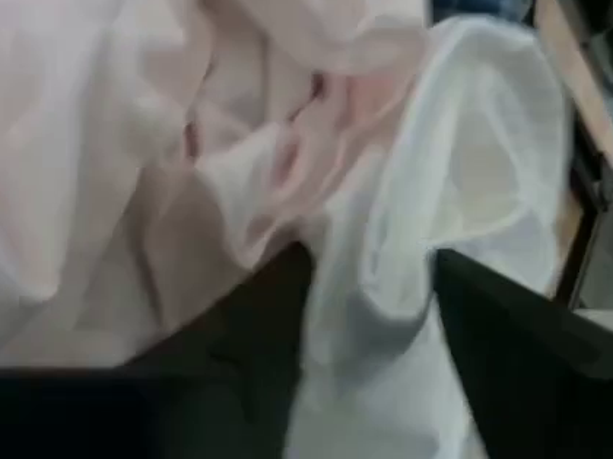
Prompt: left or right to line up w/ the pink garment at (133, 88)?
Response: Left!

